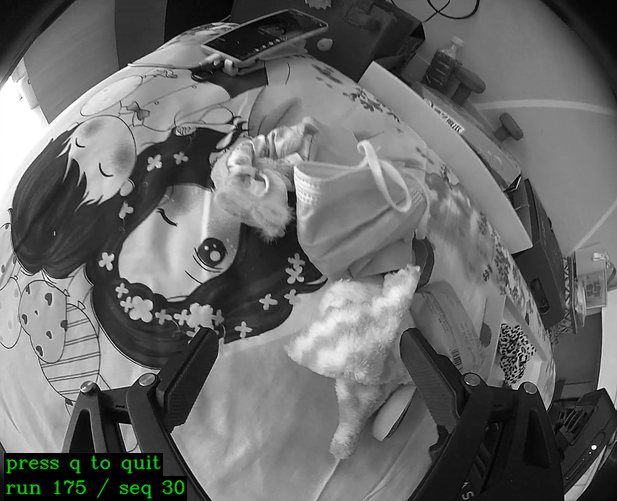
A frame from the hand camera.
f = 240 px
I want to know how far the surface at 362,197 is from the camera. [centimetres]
12.8 centimetres.
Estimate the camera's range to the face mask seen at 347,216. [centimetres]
12.8 centimetres.
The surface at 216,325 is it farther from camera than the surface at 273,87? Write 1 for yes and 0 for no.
0
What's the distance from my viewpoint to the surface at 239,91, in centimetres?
17.9 centimetres.
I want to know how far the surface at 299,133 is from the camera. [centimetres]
15.0 centimetres.
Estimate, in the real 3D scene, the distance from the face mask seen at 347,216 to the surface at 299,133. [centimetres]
7.5 centimetres.
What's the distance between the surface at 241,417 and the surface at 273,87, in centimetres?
29.3 centimetres.
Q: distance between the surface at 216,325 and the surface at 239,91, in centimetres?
21.2 centimetres.
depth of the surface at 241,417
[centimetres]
12.3 centimetres.
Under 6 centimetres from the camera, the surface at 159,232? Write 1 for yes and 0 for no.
0
